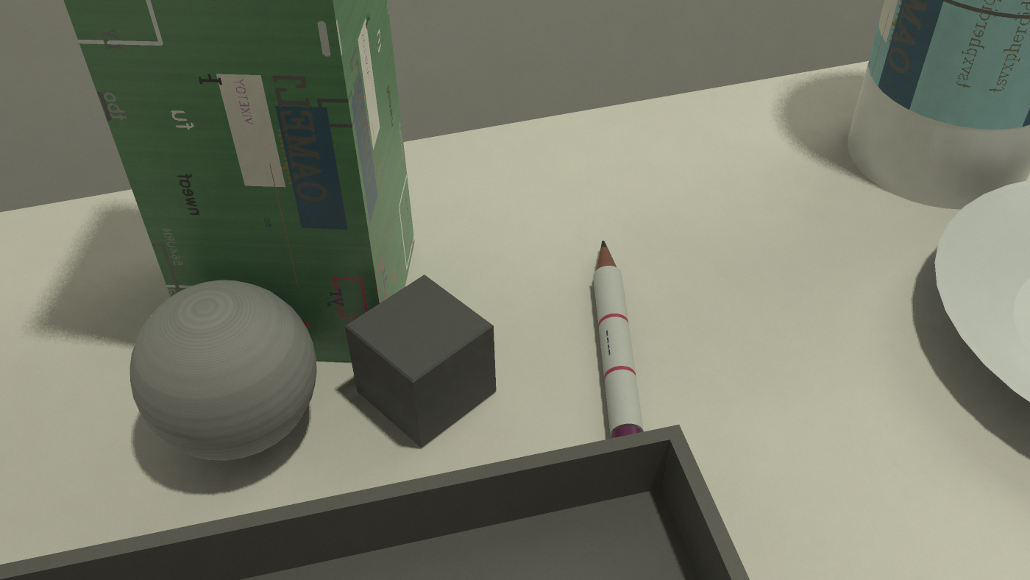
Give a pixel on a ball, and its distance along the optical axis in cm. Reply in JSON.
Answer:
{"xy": [223, 370], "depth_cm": 28.7}

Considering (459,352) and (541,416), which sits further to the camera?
(541,416)

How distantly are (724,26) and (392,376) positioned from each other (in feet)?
1.747

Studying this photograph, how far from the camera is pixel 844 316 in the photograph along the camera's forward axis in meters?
0.367

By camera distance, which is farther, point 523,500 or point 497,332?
point 497,332

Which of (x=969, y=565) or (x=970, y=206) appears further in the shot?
(x=970, y=206)

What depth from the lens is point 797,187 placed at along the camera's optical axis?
0.422 meters

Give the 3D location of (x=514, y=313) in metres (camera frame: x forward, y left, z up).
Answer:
(0.371, 0.000, -0.009)

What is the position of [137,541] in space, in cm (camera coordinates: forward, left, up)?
(27.1, 10.3, -6.9)

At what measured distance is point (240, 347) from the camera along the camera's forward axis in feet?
0.953

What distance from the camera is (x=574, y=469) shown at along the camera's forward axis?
29.2 cm

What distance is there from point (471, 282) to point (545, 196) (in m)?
0.060

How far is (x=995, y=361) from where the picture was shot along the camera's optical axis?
326 mm

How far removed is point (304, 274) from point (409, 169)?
122mm

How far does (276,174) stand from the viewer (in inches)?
11.66

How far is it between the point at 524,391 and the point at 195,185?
12.8 cm

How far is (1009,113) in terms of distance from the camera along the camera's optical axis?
0.377 m

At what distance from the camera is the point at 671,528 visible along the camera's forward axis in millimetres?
300
